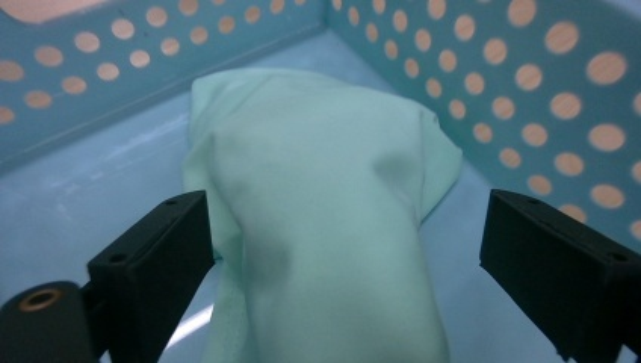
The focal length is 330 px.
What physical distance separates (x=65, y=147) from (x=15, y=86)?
0.03 meters

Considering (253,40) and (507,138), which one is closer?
(507,138)

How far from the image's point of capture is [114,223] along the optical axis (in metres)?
0.14

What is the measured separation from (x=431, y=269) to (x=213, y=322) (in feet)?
0.29

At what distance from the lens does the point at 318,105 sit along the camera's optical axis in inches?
4.32

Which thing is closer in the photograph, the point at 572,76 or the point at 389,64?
the point at 572,76

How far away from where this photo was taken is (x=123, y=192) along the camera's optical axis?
0.473 feet

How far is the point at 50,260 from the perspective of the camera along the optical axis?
130 mm

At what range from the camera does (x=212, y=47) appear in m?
0.17

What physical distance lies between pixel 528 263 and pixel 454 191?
7.5cm

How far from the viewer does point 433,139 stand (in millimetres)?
139

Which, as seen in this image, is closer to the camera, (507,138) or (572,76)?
(572,76)

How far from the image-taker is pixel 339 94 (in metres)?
0.11

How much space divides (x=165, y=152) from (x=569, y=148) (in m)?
0.16

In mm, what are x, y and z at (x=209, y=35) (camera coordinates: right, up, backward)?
(-56, 73, -164)

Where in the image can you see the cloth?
(318, 174)

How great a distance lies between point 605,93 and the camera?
96mm

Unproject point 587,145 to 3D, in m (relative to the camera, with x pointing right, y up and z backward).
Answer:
(0.087, 0.012, -0.106)
